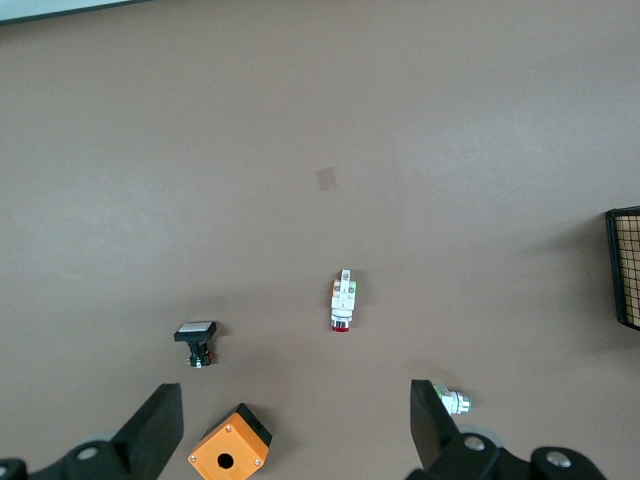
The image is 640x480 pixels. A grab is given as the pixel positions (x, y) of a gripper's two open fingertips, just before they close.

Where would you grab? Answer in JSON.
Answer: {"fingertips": [[325, 296], [360, 301]]}

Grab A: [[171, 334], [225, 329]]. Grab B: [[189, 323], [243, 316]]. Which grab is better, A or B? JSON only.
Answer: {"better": "A", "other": "finger_hits_object"}

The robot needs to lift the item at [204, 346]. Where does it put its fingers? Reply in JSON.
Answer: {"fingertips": [[179, 359], [216, 318]]}

